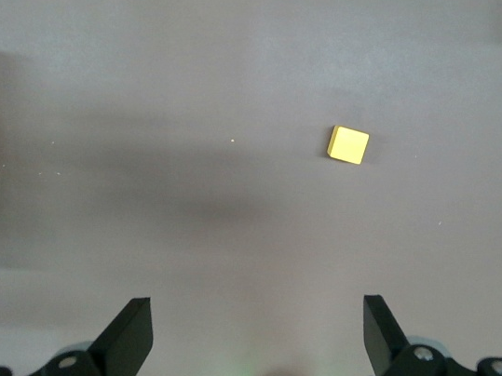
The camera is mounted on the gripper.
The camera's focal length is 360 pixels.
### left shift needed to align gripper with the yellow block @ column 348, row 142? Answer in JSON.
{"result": false}

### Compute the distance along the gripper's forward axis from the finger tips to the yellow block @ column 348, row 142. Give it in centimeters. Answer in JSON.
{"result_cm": 41}

